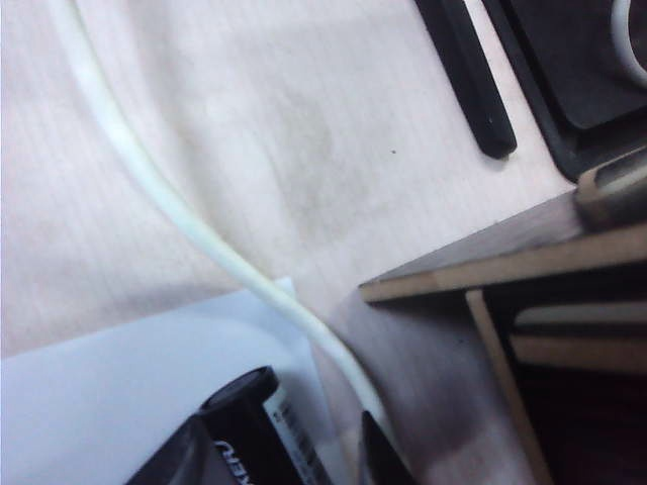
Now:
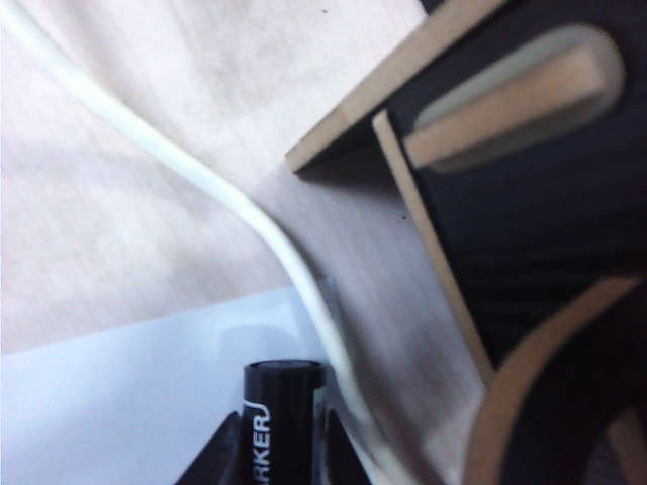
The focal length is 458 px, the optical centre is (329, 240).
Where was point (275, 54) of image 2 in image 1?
[351, 191]
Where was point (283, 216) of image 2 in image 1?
[354, 341]
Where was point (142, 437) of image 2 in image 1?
out of view
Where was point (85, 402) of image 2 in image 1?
out of view
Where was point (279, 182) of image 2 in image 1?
[351, 309]
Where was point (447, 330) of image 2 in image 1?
[499, 452]
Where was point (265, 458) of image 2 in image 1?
out of view
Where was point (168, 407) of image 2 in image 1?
out of view
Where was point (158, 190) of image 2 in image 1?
[247, 318]
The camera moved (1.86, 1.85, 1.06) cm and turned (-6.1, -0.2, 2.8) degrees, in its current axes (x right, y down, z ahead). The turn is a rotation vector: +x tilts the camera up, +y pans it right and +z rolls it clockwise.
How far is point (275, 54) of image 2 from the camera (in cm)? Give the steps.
In image 1: (351, 191)
Lens distortion: small
Without the rotation = (351, 191) rotated by (6.1, 0.2, -2.8) degrees = (349, 140)
Shift in y = 140 - 54 = 86 px
Pixels from centre = 140 - 240 = -100 px
Depth = (focal length × move down - pixels from centre × move ahead) / shift = (458 × 1.85 - (-100) × 1.06) / 86 = (847.3 - (-106)) / 86 = 953.3 / 86 = 11.1 cm
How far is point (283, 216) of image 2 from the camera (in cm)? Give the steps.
In image 1: (354, 341)
Lens distortion: small
Without the rotation = (354, 341) rotated by (6.1, 0.2, -2.8) degrees = (359, 290)
Shift in x = 359 - 283 = 76 px
Pixels from centre = 359 - 329 = 30 px
Depth = (focal length × move right - pixels from centre × move ahead) / shift = (458 × 1.86 - 30 × 1.06) / 76 = (851.88 - 31.8) / 76 = 820.08 / 76 = 10.8 cm
